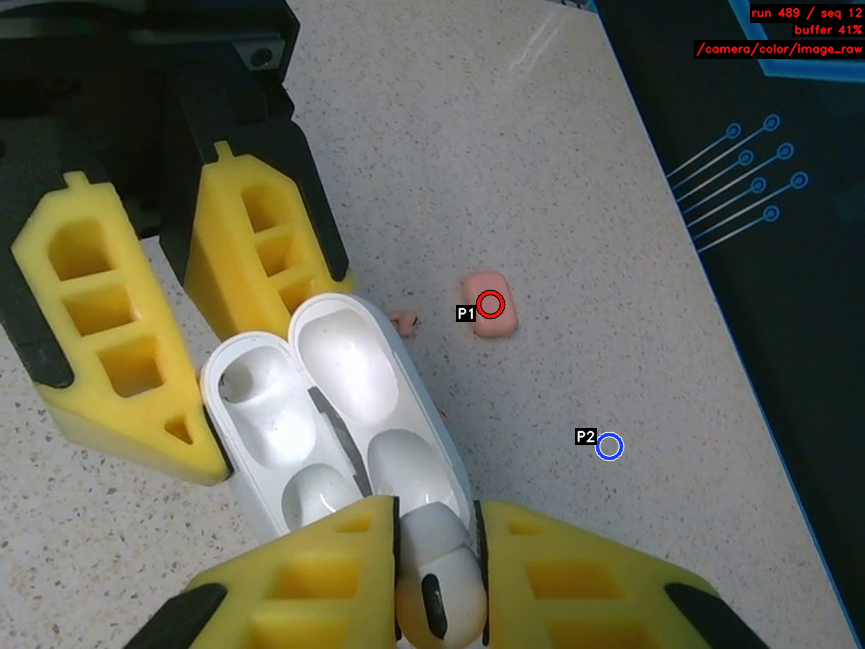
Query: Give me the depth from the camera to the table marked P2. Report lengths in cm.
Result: ~49.3 centimetres.
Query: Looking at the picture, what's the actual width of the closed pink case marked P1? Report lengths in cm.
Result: ~4.4 centimetres.
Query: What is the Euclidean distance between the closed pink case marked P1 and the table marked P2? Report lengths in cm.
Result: ~17.7 centimetres.
